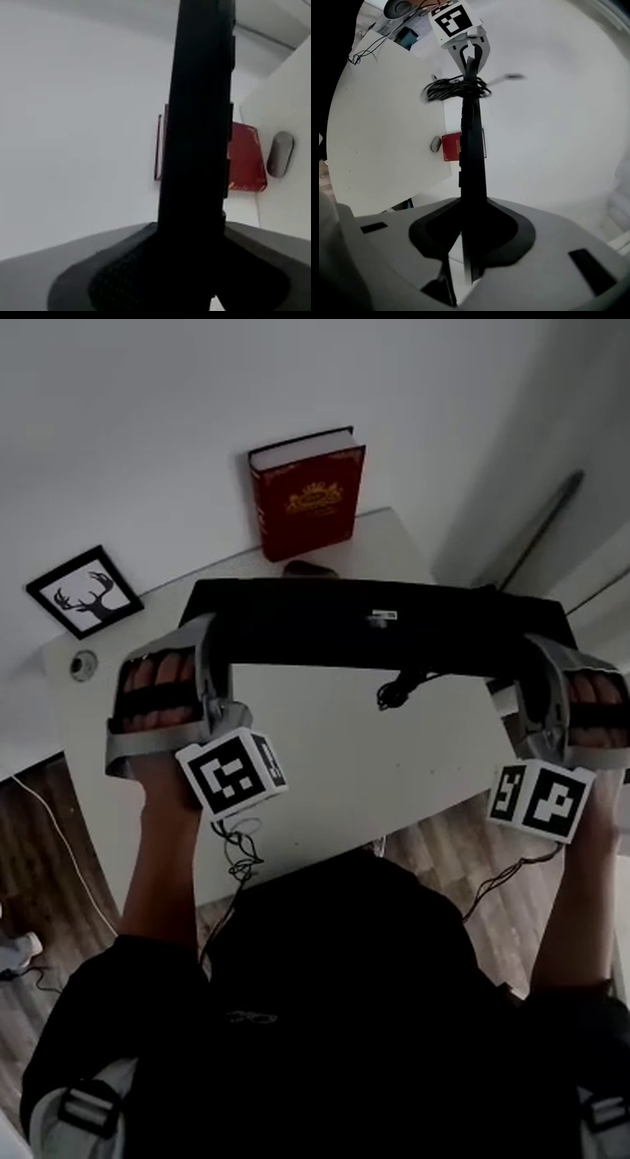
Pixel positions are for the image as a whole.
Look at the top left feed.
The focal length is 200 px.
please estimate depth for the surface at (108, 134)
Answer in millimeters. about 437 mm
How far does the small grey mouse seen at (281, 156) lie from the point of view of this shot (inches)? about 15.9 in
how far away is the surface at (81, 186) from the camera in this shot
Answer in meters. about 0.381 m
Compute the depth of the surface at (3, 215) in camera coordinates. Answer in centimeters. about 31.8 cm
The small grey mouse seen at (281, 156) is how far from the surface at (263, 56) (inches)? about 24.6 in
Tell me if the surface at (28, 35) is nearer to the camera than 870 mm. yes
